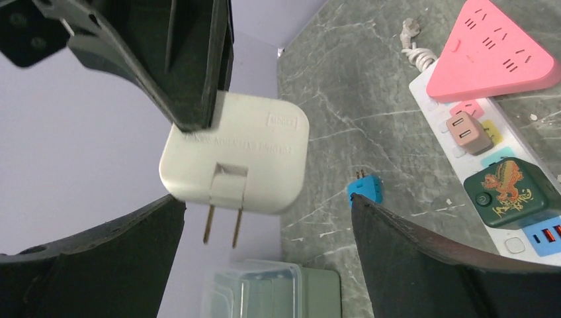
From the image, estimate how long the brown USB adapter at 472,138 really is. I need it in mm.
=> about 53 millimetres
Looking at the brown USB adapter at 472,138, how wide is it? I need it in mm.
=> about 35 millimetres
To grasp the white adapter at 232,165, what opening width is needed? I need it in mm.
=> about 64 millimetres
The brown USB adapter at 472,138 and the blue two-pin plug at 365,185: distance? I need it in mm.
=> about 221 millimetres
